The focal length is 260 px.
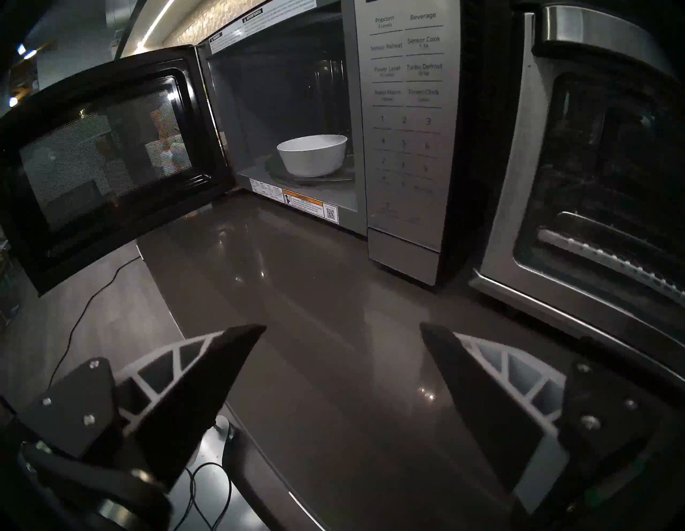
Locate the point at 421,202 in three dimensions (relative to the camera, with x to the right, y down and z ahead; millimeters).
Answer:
(70, -48, 217)

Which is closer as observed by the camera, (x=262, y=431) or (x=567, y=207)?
(x=567, y=207)

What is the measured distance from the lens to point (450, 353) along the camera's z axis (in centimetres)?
8.9

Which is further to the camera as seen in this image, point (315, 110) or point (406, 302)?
point (315, 110)

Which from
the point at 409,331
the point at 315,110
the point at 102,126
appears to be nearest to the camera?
the point at 409,331

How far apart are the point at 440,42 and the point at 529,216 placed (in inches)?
5.05

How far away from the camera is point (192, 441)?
66 millimetres

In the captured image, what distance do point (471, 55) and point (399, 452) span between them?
263 mm

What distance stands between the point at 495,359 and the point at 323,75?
728mm

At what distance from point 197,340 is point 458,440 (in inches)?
6.93

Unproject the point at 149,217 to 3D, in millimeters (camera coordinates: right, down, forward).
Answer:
(-348, -77, 443)

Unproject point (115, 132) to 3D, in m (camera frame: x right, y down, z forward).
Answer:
(-0.373, -0.211, 0.364)

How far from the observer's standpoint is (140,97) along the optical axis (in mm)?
370

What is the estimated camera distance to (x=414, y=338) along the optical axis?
227mm

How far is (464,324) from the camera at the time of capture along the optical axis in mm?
233

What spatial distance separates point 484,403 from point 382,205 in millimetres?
203

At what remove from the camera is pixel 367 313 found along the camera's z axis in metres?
0.256

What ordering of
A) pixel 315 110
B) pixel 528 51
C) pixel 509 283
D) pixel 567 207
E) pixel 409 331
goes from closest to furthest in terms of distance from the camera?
pixel 528 51 < pixel 567 207 < pixel 509 283 < pixel 409 331 < pixel 315 110

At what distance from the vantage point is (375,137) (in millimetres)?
218

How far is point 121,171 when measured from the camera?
1.291 ft

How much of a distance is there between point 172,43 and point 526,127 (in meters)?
2.035

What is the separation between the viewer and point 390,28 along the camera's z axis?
16.0 cm

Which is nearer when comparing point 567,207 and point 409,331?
point 567,207
